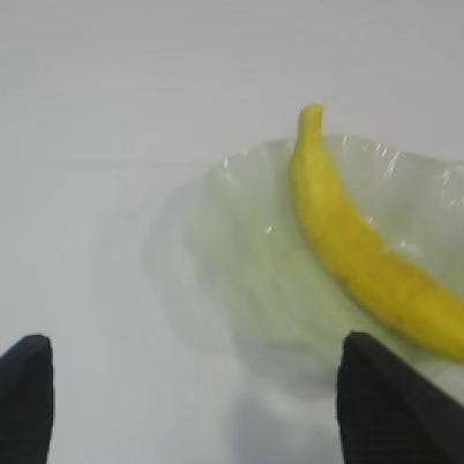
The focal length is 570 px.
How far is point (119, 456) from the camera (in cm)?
30.5
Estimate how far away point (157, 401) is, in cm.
32.8
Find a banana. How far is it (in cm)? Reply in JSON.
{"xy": [404, 298], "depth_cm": 34.5}
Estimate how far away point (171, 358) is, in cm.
34.8
